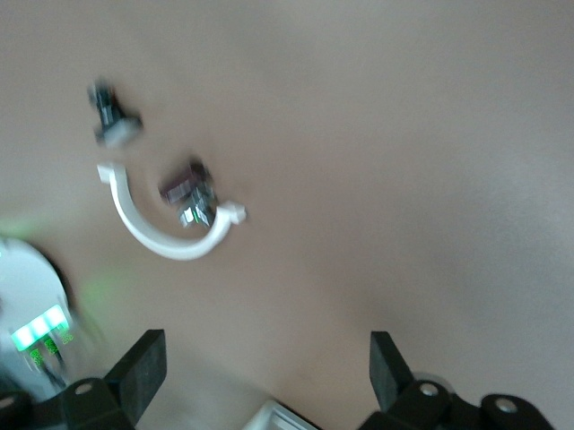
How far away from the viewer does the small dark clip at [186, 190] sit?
414mm.
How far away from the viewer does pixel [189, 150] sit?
416mm.
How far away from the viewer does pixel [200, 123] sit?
397mm.
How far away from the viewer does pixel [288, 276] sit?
447mm.
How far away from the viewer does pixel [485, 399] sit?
99mm.
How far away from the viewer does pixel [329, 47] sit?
328mm.
